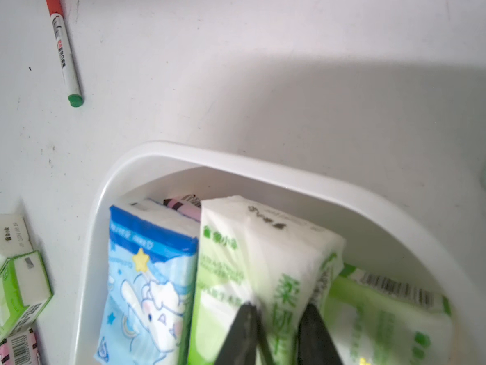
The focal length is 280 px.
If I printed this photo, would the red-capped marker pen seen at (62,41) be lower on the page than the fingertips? Nope.
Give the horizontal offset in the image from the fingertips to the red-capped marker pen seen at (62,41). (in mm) 200 mm left, approximately.
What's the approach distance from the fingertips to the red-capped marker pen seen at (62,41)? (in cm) 21.7 cm.
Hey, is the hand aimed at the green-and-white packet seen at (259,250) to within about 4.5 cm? Yep
